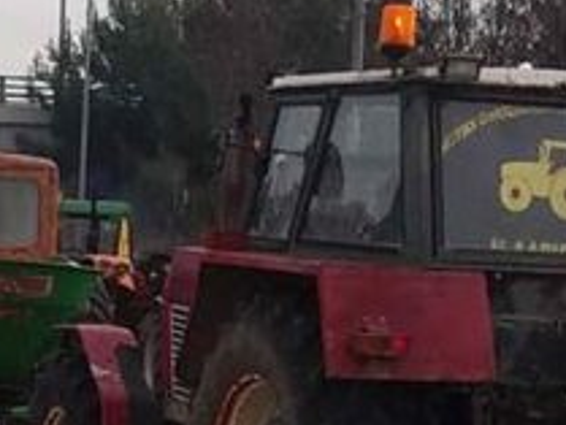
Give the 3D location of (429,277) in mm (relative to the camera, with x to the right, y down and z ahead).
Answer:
(551, 245, 8318)

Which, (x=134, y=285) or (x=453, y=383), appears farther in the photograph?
(x=134, y=285)

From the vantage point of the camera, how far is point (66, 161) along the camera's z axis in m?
61.3

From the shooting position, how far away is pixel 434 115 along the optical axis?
28.9 ft

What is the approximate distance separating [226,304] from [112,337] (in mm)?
1570

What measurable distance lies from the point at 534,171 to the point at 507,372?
831mm

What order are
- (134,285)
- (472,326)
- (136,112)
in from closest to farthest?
(472,326)
(134,285)
(136,112)

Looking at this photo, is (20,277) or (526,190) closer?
(526,190)

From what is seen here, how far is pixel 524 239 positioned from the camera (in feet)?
28.9

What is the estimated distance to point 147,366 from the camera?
35.1ft

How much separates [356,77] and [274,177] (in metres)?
0.70

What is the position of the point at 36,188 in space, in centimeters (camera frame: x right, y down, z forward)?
(-219, -22, 1939)

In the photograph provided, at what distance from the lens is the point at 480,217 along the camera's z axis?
28.8 ft

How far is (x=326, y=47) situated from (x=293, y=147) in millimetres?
29892

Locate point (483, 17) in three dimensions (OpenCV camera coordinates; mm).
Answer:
(3149, -3071, 34667)

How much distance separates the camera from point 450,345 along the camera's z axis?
8.21 meters

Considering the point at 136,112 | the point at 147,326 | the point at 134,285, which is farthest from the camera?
the point at 136,112

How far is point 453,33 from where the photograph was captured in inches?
1309

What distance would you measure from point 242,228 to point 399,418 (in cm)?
168

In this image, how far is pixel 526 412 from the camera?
8700mm

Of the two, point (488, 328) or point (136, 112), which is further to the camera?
point (136, 112)

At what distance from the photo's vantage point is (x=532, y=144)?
8.94m

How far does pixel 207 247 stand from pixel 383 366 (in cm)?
177
